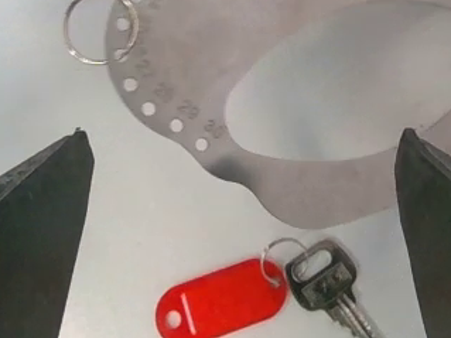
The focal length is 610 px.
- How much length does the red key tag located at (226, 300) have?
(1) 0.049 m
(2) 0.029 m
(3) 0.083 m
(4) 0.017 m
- (1) 0.049 m
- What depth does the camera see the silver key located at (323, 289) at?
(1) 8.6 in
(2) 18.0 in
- (1) 8.6 in
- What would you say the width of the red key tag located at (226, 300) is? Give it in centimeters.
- 2.1 cm
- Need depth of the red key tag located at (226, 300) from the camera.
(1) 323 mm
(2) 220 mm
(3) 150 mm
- (2) 220 mm
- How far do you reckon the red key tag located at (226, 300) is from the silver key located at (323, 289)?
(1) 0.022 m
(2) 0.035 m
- (2) 0.035 m
